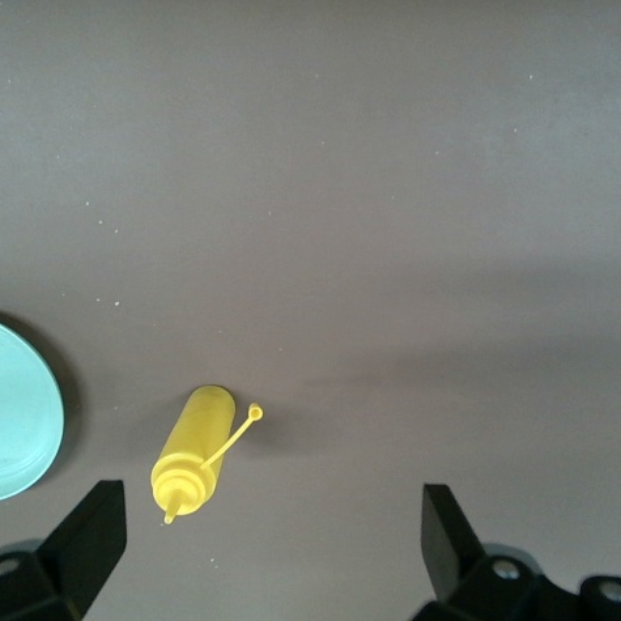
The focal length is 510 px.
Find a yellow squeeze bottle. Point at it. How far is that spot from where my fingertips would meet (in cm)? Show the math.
Where the fingertips would meet: at (278, 493), depth ≈ 16.4 cm
Yellow squeeze bottle: at (187, 467), depth ≈ 36.5 cm
Forward = object depth − fingertip depth = 36.5 − 16.4 = 20.1 cm
Right of the fingertips ≈ -7.9 cm
Down from the fingertips ≈ 5.5 cm
Total distance = √(forward² + right² + down²) = √(20.1² + (-7.9)² + 5.5²) = 22.3 cm
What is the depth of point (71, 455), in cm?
51.5
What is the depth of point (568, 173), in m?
0.456
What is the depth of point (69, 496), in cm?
52.6
